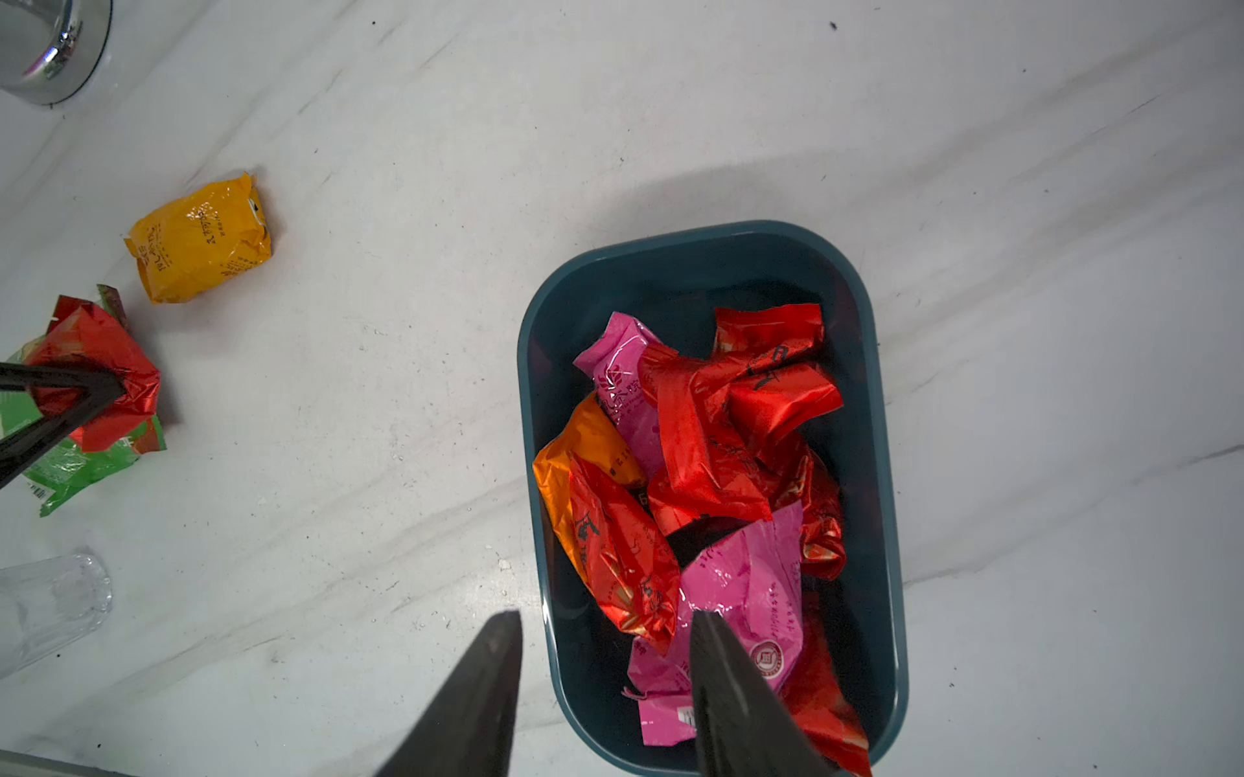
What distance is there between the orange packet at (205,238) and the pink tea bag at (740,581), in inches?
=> Roughly 15.7 inches.
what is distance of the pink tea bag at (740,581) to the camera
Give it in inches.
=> I'd say 7.5 inches.
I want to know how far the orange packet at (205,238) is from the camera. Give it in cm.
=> I'd say 30.3 centimetres.
